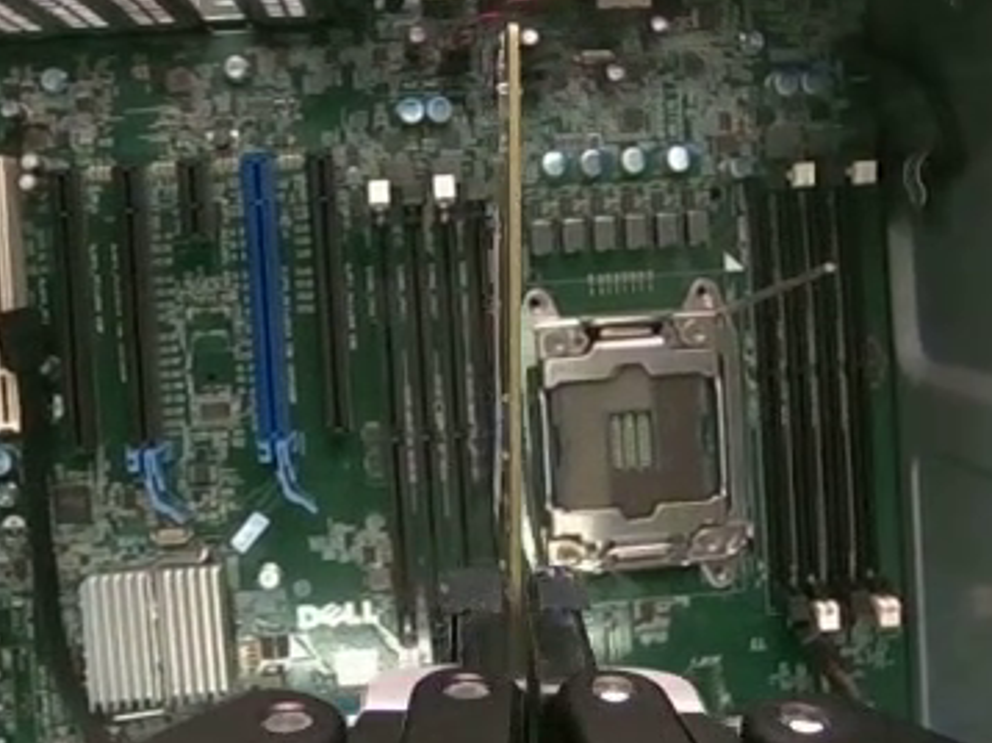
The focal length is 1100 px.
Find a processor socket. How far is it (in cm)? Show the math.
Pixel: (635, 422)
Opposite edges: (630, 316), (646, 568)
Span in the image = √((646 - 630)² + (568 - 316)²) = 253 px
Real span ≈ 8.3 cm
Distance from the camera = focal length × real span / span in the image = 1100 × 8.3 / 253 = 36.1 cm
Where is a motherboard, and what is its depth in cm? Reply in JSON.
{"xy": [248, 220], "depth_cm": 34.9}
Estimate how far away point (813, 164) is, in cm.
35.1
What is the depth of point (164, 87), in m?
0.356
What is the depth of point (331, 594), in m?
0.358
